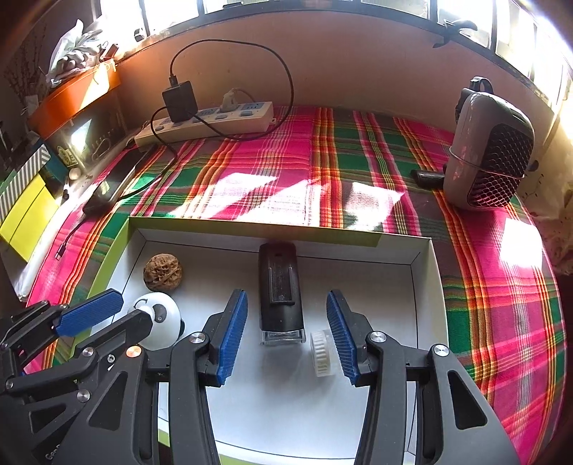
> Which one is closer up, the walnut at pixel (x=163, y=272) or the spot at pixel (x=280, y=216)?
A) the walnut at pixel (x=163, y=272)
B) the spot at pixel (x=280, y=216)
A
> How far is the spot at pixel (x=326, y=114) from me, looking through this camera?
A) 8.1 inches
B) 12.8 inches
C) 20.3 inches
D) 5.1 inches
B
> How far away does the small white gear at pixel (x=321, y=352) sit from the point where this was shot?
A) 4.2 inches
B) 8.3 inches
A
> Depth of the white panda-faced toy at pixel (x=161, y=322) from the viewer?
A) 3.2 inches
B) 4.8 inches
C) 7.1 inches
B
